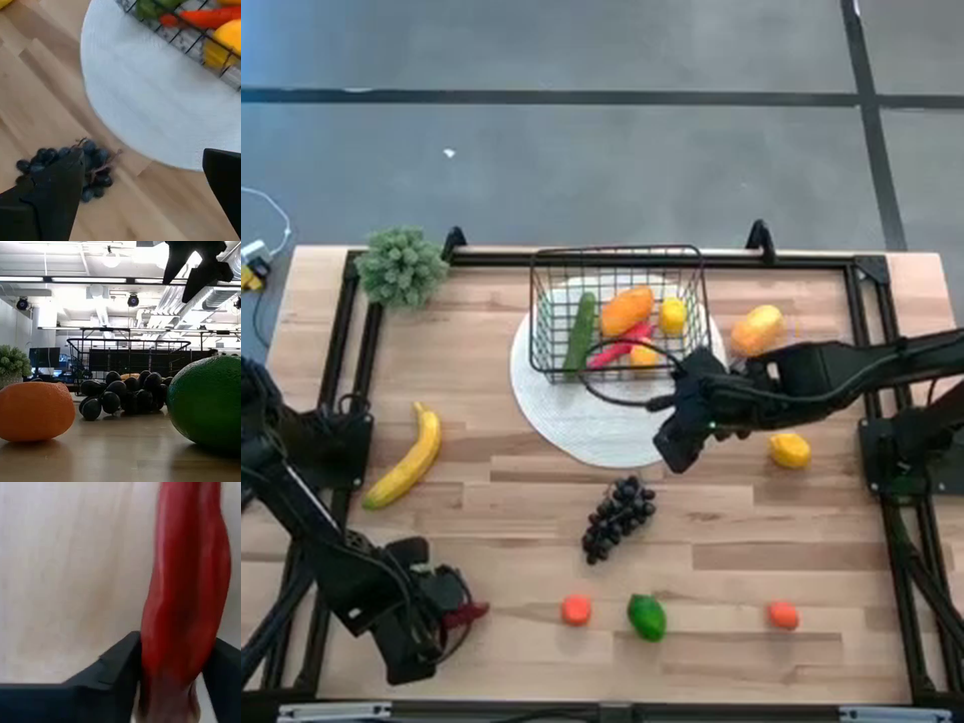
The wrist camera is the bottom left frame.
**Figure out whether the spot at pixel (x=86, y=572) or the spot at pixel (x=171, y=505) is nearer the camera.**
The spot at pixel (x=171, y=505)

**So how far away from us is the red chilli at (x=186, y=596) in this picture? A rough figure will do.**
3 inches

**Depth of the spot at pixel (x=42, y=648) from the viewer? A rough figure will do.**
5 inches

